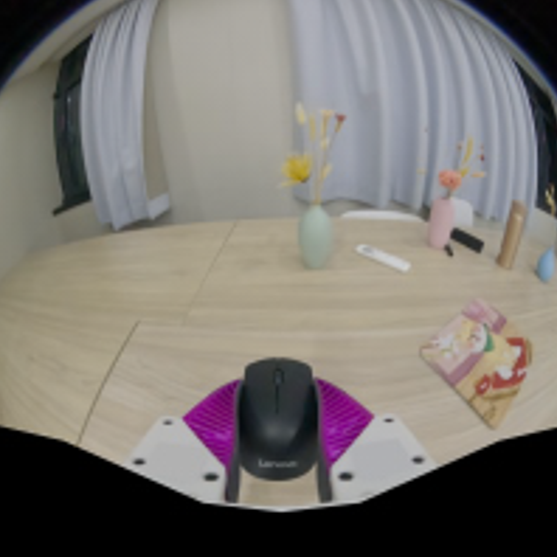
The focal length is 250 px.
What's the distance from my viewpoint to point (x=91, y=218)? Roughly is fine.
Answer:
1163 millimetres
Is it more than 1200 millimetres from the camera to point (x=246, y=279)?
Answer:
No
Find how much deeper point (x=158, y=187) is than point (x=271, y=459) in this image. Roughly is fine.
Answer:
955 millimetres
